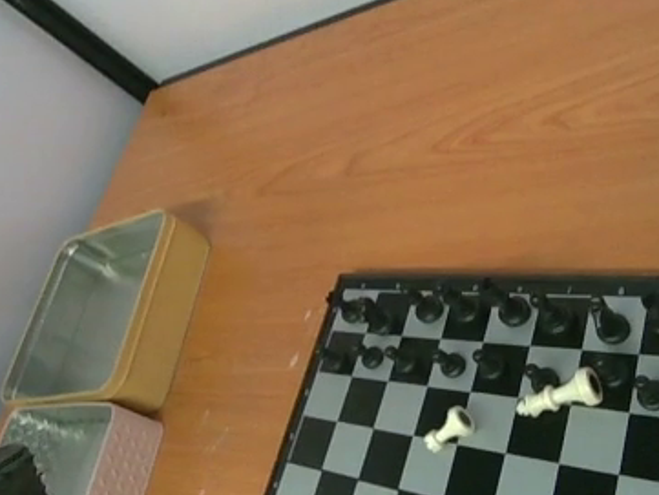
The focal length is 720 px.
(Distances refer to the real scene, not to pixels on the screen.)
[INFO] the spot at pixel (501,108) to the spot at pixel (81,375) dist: 499mm
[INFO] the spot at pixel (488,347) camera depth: 425mm
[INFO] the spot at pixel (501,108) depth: 539mm
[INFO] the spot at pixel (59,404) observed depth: 638mm
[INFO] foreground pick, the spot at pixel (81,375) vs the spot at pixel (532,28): the spot at pixel (532,28)
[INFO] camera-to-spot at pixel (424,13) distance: 663mm
